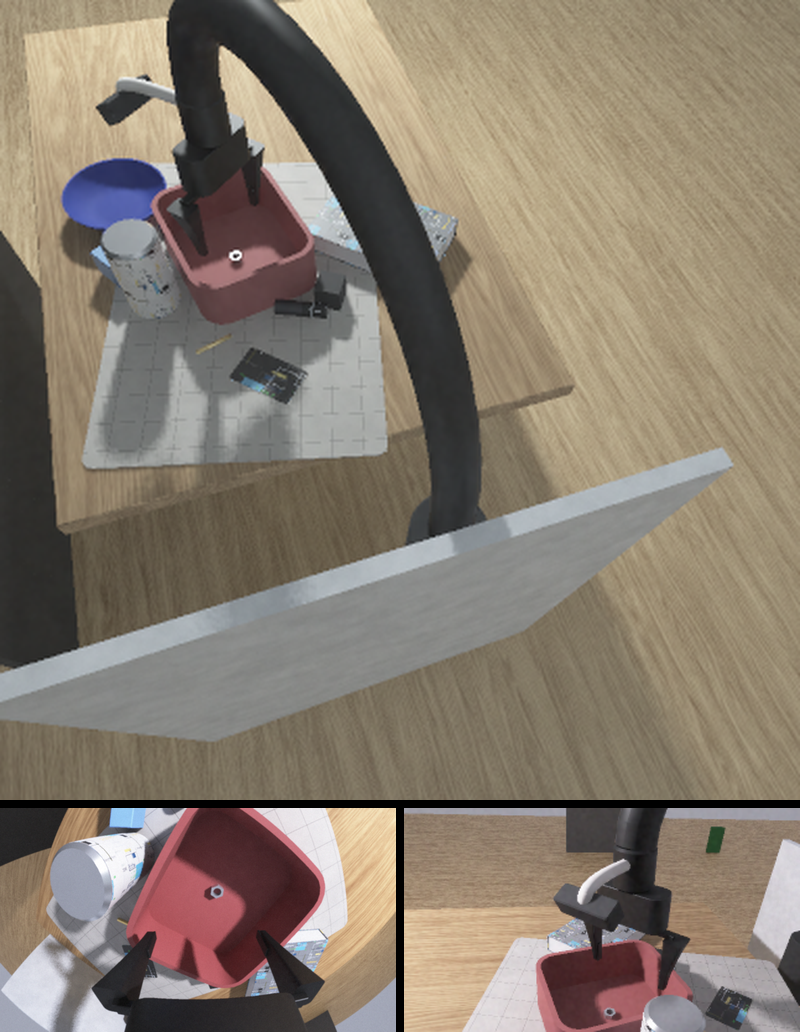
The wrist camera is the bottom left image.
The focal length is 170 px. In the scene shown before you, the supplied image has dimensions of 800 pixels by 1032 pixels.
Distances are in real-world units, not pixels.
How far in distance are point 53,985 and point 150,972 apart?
0.354 metres

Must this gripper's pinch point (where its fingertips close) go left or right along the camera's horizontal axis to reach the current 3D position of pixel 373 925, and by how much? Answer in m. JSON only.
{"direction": "right", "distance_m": 0.418}

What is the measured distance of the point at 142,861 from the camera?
0.162 metres

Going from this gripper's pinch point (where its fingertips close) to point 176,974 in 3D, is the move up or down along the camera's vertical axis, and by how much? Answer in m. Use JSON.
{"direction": "down", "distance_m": 0.094}

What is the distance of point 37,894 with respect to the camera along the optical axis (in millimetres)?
1004

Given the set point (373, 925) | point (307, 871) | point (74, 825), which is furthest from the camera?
point (373, 925)

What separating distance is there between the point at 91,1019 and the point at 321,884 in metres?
0.613

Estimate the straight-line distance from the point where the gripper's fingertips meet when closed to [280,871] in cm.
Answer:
14.0

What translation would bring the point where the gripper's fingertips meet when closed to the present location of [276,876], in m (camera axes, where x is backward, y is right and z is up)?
(-0.047, 0.099, 0.075)

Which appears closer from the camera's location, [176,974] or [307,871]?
[307,871]

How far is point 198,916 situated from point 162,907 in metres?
0.055

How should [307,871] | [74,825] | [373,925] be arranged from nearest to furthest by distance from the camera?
1. [307,871]
2. [74,825]
3. [373,925]

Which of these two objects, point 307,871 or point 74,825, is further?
point 74,825

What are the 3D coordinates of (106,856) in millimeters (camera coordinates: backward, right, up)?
(-100, -64, 45)

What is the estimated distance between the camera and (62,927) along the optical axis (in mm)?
273

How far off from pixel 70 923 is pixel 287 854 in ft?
1.232

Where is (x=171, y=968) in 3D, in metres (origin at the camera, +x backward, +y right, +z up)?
(-0.206, -0.034, -0.061)

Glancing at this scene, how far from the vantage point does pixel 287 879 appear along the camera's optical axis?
21.2cm

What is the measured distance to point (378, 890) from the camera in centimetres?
20.5

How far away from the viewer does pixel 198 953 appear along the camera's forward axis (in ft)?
0.823

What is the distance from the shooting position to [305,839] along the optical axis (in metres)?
0.182

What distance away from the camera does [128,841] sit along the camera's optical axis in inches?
5.57

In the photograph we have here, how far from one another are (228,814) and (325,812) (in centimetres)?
15.0

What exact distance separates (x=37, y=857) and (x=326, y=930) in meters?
1.723

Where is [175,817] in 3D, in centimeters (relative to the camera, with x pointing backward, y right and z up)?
(-18.0, -2.8, 12.7)

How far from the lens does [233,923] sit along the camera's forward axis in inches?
9.90
